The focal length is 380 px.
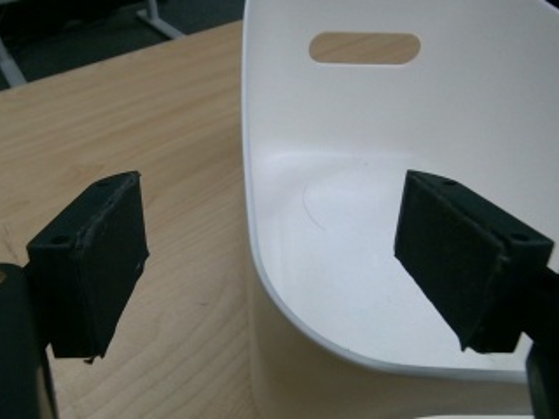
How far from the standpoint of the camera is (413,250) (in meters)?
0.107

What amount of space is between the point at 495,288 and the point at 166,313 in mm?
211

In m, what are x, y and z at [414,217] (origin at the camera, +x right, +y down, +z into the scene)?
(0.036, 0.002, 0.105)

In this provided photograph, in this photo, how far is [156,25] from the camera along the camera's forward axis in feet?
6.495

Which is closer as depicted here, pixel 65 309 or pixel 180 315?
pixel 65 309

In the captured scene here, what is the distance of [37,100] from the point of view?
1.271ft

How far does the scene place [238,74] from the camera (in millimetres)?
454

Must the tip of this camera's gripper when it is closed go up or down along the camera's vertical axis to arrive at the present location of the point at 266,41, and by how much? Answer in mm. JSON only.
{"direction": "up", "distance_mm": 115}

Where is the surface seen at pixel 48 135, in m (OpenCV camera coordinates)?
(-0.226, -0.073, 0.353)

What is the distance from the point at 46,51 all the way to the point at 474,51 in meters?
2.086

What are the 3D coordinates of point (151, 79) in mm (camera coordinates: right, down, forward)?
(-150, -152, 432)

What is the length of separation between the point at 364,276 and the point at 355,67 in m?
0.161

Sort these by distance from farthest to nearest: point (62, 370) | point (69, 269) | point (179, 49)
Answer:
point (179, 49) → point (62, 370) → point (69, 269)

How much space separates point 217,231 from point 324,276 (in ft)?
0.291

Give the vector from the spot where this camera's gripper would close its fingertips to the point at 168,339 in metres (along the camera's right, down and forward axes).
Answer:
(-0.067, 0.087, 0.127)

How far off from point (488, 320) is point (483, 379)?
17 mm

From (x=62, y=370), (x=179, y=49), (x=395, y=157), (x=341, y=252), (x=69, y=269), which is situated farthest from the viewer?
(x=179, y=49)

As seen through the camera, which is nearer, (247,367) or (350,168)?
(247,367)

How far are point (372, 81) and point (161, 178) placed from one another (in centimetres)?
19.5

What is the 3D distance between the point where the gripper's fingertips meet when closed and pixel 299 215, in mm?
195

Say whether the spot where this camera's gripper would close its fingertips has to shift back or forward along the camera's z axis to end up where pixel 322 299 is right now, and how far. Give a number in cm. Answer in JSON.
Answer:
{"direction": "forward", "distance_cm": 15.1}

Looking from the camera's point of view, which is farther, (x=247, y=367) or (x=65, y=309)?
(x=247, y=367)

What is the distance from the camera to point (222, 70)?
0.455 metres

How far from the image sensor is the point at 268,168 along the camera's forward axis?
1.070ft

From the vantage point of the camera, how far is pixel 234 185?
329mm

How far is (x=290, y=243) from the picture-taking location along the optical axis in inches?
11.19

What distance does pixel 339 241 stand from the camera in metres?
0.289
